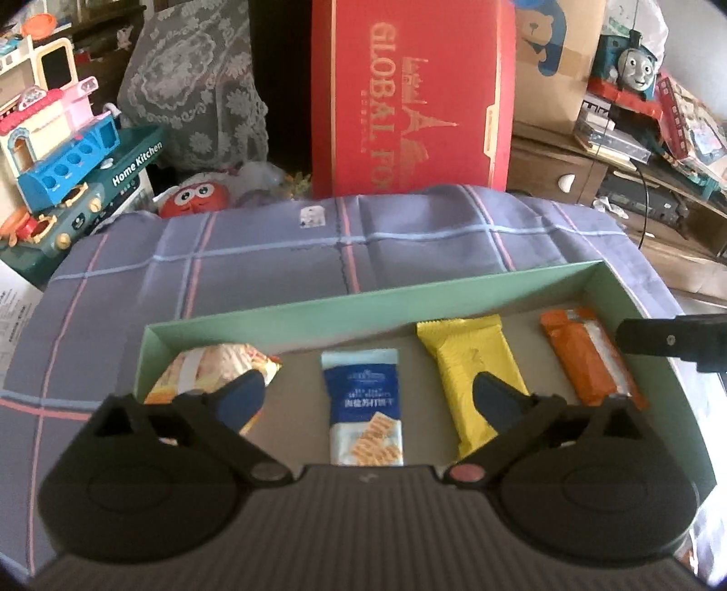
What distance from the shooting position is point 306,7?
0.489m

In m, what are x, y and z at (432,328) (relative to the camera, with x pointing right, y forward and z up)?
(0.049, 0.249, -0.028)

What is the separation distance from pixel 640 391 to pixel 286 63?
811 mm

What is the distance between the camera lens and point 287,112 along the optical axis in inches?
27.36

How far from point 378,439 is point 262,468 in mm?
151

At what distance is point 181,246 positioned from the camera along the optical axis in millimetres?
326

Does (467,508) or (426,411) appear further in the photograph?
(426,411)

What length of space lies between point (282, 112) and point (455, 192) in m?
0.525

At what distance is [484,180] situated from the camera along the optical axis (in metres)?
0.547

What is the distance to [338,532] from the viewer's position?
45 mm

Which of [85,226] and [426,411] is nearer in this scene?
[426,411]

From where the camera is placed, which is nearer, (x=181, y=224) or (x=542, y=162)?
(x=181, y=224)

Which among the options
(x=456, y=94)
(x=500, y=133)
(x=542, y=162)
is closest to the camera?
(x=456, y=94)

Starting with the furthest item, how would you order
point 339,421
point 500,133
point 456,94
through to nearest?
point 500,133, point 456,94, point 339,421

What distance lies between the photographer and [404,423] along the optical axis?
217 millimetres

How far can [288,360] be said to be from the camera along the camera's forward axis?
24.3 centimetres

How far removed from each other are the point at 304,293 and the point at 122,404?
223 millimetres

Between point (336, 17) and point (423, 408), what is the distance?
539 mm

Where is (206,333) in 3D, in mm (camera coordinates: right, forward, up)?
(-108, 210, -28)

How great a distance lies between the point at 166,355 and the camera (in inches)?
8.05

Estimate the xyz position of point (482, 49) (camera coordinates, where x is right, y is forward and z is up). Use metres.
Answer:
(0.189, 0.424, 0.394)

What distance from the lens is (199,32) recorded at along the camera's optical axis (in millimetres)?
636

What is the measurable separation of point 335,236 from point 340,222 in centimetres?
2.3
